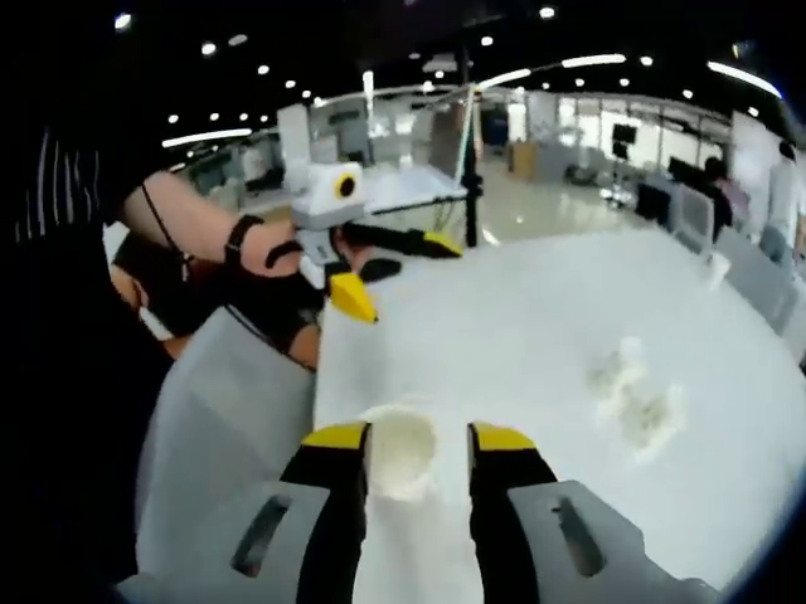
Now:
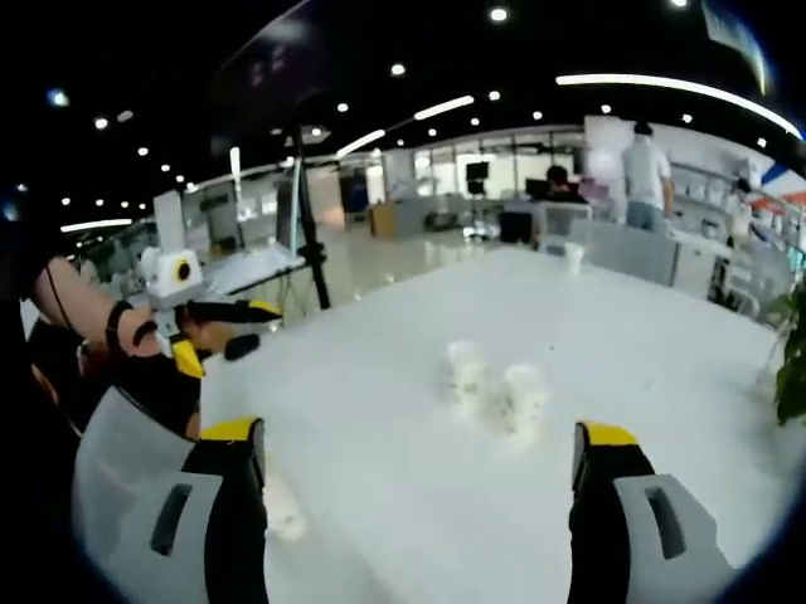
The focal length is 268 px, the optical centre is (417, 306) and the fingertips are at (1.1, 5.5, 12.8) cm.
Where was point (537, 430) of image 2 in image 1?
[660, 449]
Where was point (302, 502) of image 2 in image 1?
[427, 457]
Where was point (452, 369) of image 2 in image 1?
[613, 362]
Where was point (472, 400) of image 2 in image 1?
[622, 402]
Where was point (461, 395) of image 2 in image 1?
[613, 393]
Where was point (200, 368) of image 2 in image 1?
[369, 308]
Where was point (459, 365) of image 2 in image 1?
[623, 362]
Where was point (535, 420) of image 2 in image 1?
[666, 440]
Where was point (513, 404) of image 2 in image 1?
[661, 422]
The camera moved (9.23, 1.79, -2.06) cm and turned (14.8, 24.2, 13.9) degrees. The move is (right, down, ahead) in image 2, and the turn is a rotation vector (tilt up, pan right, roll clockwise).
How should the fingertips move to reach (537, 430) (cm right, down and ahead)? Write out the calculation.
In image 1: (660, 449)
Lens distortion: too large to triangulate
Depth: about 28.5 cm
Right of the camera: about 15.0 cm
Down from the camera: about 15.6 cm
From the fingertips = (right, down, depth) - fingertips = (15.0, 15.6, 28.5) - (1.1, 5.5, 12.8) = (13.9, 10.1, 15.7) cm
Would the fingertips close on that exact spot? no
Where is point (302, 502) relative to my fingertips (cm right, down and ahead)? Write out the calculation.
In image 1: (427, 457)
Lens distortion: too large to triangulate
Depth: about 21.5 cm
Right of the camera: about -12.6 cm
Down from the camera: about 21.6 cm
From the fingertips = (right, down, depth) - fingertips = (-12.6, 21.6, 21.5) - (1.1, 5.5, 12.8) = (-13.7, 16.1, 8.7) cm
Would the fingertips close on that exact spot? no
